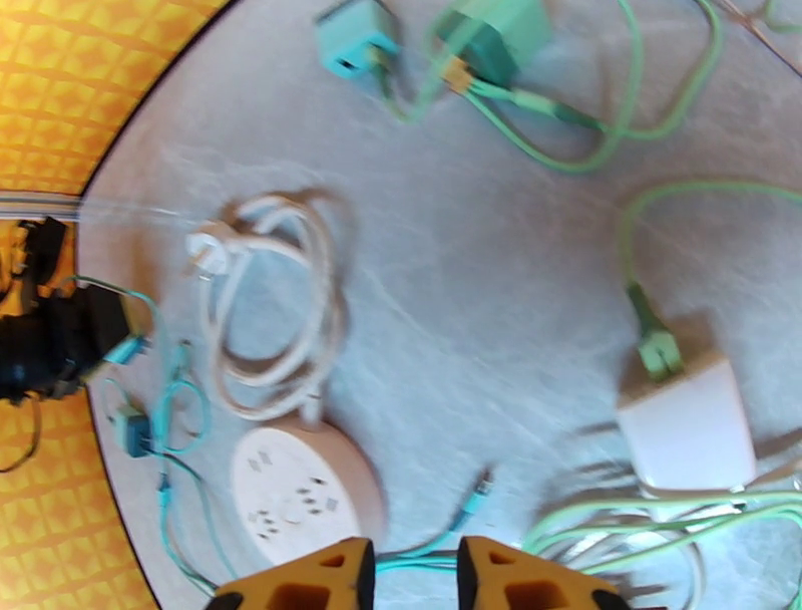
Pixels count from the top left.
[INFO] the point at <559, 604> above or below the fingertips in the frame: below
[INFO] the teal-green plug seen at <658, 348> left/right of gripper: right
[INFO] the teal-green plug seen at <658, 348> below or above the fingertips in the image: above
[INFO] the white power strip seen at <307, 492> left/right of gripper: left
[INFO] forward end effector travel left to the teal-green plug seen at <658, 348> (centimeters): 6.1
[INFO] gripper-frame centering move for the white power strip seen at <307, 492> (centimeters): 6.0 left; 8.7 down
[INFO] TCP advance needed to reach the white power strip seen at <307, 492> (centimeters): 8.7
